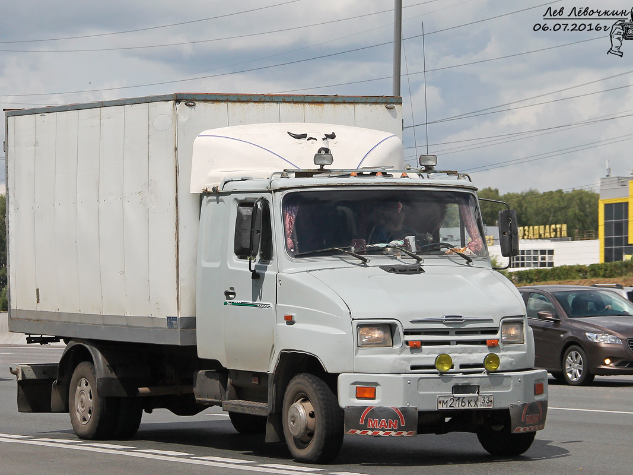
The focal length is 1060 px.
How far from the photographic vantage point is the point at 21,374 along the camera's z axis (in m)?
11.9

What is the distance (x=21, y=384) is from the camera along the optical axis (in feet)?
38.8

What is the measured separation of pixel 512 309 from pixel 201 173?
3204mm

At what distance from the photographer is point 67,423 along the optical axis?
1339 cm

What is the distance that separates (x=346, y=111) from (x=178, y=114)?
6.25ft

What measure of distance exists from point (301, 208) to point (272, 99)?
200cm

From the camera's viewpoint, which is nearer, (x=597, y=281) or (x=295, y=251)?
(x=295, y=251)

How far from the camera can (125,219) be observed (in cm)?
1053

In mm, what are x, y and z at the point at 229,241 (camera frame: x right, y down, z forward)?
(-786, 35, 9562)

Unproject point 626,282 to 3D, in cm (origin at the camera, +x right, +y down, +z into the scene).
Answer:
(2134, 309, 7342)

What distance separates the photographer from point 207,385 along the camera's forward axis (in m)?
10.1

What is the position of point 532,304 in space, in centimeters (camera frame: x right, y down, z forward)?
(378, 118, 1864)

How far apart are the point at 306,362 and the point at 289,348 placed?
0.21 metres

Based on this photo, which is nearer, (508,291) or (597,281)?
(508,291)

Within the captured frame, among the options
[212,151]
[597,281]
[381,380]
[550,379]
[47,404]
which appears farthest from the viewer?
[597,281]

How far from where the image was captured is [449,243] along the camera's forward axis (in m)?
9.33

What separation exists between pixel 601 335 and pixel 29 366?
30.7 ft

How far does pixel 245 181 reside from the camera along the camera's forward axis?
31.1 ft

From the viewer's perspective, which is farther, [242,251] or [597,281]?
[597,281]

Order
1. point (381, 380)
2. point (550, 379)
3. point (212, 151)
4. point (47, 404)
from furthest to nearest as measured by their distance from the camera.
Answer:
point (550, 379) → point (47, 404) → point (212, 151) → point (381, 380)

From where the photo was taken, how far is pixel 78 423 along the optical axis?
1132 centimetres

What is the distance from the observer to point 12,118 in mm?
12103

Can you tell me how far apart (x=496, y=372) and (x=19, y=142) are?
6366 mm
